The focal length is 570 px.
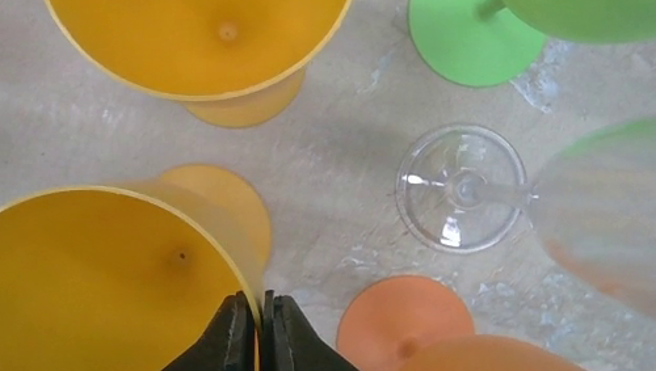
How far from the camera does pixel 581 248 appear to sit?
0.16 m

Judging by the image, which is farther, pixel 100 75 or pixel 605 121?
pixel 605 121

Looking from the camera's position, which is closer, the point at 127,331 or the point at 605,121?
the point at 127,331

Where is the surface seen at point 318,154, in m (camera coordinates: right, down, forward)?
(-0.006, -0.016, 0.302)

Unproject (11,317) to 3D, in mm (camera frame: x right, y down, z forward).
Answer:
(-86, 36, 146)

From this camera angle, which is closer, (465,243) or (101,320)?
(101,320)

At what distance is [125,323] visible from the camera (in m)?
0.17

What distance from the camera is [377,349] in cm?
30.4

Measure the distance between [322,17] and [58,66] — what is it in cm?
19.0

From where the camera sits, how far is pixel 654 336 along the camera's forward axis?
0.33m

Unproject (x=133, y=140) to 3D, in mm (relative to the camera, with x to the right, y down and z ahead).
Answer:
(-103, -23, 291)

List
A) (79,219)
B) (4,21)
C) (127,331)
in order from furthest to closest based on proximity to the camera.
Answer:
(4,21) > (127,331) > (79,219)

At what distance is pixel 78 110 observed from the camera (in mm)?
288

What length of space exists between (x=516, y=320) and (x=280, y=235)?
135 mm

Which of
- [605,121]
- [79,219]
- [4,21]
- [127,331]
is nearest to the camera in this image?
[79,219]

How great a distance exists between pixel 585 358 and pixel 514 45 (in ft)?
0.57

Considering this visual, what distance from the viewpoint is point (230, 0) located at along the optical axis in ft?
0.74

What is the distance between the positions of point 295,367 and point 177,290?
0.341ft

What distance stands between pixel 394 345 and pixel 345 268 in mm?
48

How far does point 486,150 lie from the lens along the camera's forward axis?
1.022 ft

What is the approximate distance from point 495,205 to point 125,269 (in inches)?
8.12

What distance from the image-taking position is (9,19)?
0.28 m

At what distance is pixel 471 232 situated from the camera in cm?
31.2
